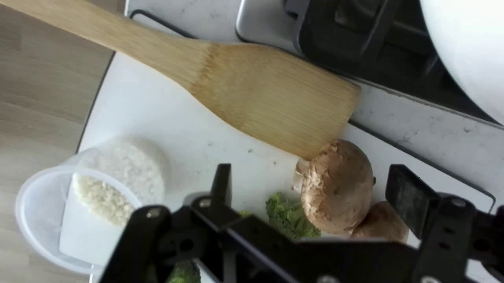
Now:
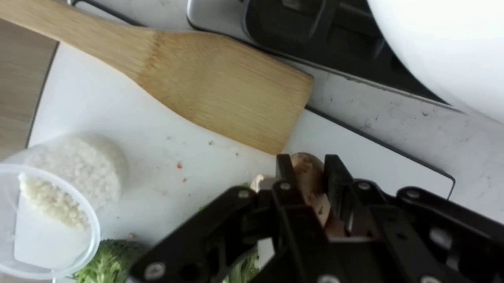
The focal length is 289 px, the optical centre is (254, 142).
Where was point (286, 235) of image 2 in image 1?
on the gripper
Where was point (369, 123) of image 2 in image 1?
[407, 137]
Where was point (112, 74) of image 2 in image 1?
[162, 83]
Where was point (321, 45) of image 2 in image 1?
[371, 62]
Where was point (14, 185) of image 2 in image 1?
[67, 183]
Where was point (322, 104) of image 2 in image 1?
[361, 116]
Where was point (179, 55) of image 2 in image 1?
[227, 66]
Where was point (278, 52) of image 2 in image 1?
[329, 68]
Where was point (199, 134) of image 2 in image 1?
[239, 142]
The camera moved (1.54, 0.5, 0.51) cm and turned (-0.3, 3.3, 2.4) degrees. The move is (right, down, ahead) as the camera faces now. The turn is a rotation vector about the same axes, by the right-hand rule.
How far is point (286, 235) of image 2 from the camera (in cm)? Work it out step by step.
Same point in image 1: it moves with the camera, so can't triangulate
Depth ≈ 9.2 cm
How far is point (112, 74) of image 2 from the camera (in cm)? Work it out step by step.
Same point in image 1: (162, 83)
Lens distortion: small
With the camera's turn undone = (162, 83) rotated by (0.3, -3.3, -2.4) degrees = (141, 85)
Parallax in x = 141 - 112 = 29 px
Pixels from centre = 141 - 254 = -113 px
Depth = (focal length · move right - pixels from centre · move ahead) / parallax = (289 · 1.54 - (-113) · 0.51) / 29 = (445.06 - (-57.63)) / 29 = 502.69 / 29 = 17.3 cm
